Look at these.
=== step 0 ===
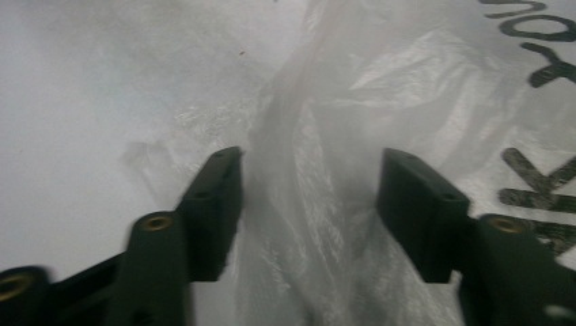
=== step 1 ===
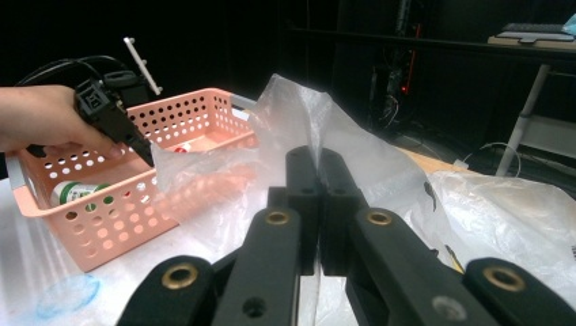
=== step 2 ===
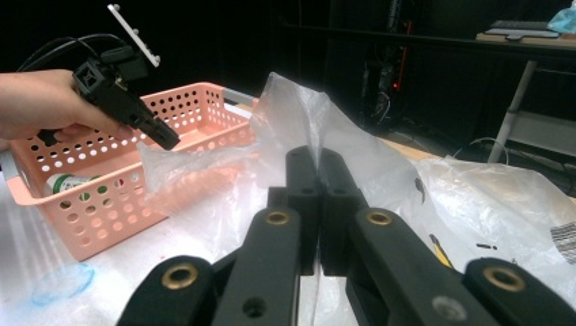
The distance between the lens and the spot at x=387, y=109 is 189.0 centimetres.
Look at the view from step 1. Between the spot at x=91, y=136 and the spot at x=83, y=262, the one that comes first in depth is the spot at x=83, y=262.
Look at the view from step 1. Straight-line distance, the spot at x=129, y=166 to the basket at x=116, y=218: 19.2 centimetres.
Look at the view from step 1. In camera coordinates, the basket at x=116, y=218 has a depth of 27.8 centimetres.
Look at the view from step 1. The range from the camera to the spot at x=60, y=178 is 39.9 centimetres.
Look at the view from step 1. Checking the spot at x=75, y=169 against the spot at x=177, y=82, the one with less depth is the spot at x=75, y=169.
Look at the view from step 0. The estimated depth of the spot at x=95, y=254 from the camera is 9.6 centimetres.
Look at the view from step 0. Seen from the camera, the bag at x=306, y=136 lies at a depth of 11.7 centimetres.
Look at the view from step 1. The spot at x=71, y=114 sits 33.1 centimetres from the camera.
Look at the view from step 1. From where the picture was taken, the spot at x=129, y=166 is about 44.7 centimetres away.
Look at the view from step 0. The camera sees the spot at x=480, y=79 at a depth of 12.9 centimetres.
